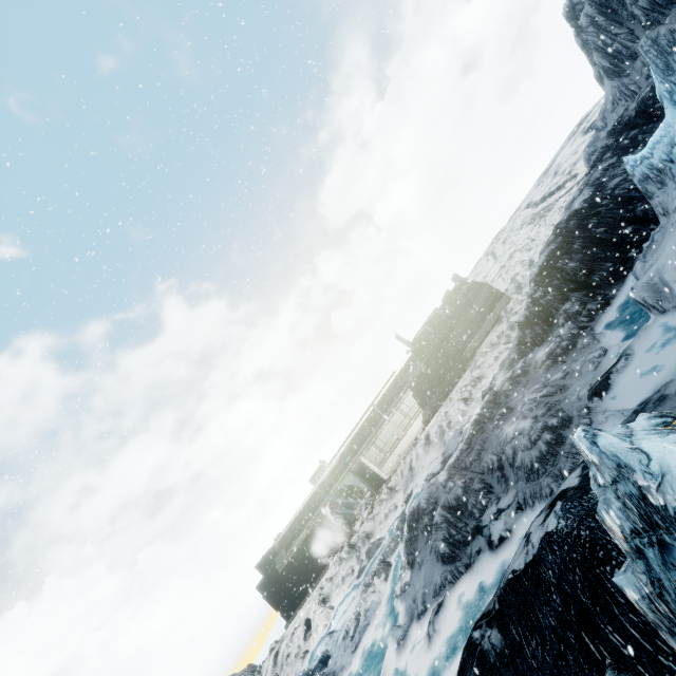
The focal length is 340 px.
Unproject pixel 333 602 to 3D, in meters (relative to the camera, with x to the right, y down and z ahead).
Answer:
(-0.31, 17.12, 21.88)

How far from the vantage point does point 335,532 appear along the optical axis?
92.1 ft

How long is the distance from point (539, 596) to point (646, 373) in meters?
6.38

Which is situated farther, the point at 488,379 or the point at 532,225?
the point at 532,225

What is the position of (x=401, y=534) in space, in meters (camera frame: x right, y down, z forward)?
(3.42, 10.55, 18.11)

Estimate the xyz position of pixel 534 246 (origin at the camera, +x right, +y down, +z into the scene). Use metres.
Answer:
(19.65, -9.11, 33.72)

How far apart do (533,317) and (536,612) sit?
540 inches

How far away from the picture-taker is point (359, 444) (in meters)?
37.8

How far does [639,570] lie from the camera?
2.14 meters

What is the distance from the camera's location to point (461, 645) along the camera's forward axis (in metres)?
8.52

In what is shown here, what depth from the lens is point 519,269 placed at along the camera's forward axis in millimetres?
33781

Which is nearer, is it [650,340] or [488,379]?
[650,340]

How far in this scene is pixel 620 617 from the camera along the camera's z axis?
4488 millimetres

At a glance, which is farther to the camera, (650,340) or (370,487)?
(370,487)

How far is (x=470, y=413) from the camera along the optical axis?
2145 cm

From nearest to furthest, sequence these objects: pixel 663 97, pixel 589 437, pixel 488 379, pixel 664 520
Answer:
pixel 664 520, pixel 589 437, pixel 663 97, pixel 488 379

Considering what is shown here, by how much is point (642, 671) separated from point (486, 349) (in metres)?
22.5

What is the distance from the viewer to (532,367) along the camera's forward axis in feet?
45.2

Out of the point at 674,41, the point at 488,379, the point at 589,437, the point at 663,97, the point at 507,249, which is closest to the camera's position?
the point at 589,437

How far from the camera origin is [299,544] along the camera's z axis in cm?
2822

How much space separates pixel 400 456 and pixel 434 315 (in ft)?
42.2

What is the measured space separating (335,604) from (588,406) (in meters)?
20.6

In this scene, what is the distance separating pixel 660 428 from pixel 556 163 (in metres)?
65.1
